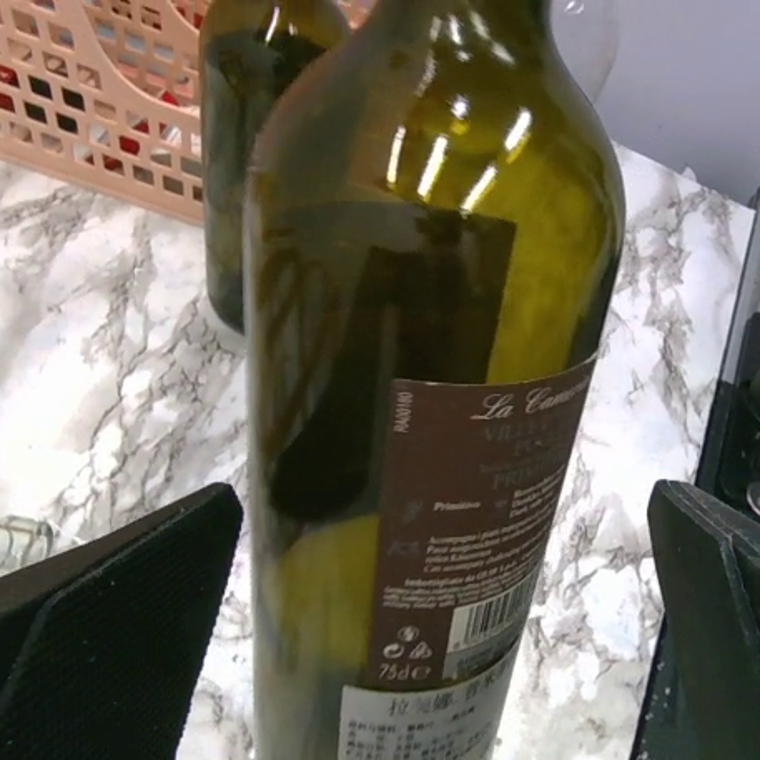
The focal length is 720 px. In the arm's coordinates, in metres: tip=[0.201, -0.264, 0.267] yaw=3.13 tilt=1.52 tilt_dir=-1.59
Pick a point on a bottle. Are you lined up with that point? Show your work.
Bottle: pixel (433, 200)
Where the gripper would land if lowered vertically: (442, 498)
Offset right in the image ≈ -0.015 m
Offset up in the image ≈ 0.015 m
Image right, in the arm's axes = (cos(yaw), sin(yaw)) = (cos(3.13), sin(3.13)) = (-1.000, 0.012)
Image up, in the arm's axes = (-sin(yaw), cos(yaw)) = (-0.012, -1.000)
Move = offset right × image right + offset up × image up = -0.015 × (-1.000, 0.012) + 0.015 × (-0.012, -1.000) = (0.015, -0.015) m
Goal = tip + move = (0.201, -0.264) + (0.015, -0.015) = (0.216, -0.279) m
Length of the move = √(0.015² + (-0.015)²) = 0.021 m
Lined up (within 0.02 m)? 0.021 ≥ 0.02, so no
